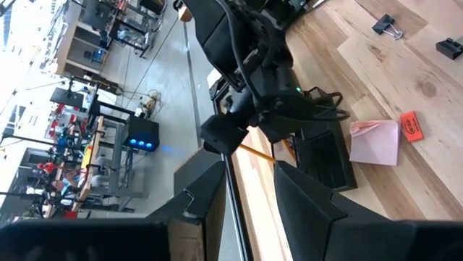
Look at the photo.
- With 50 centimeters more along my pointing direction, would I still be short of the black binder clip at (449,47)? Answer yes or no.
= No.
- Horizontally speaking, is the black binder clip at (449,47) right of the tool tip? Answer yes or no.
= Yes.
- Need the vertical delta between the gripper's pointing axis and the black binder clip at (449,47) in end-effector coordinates. (in cm)
= 5.6 up
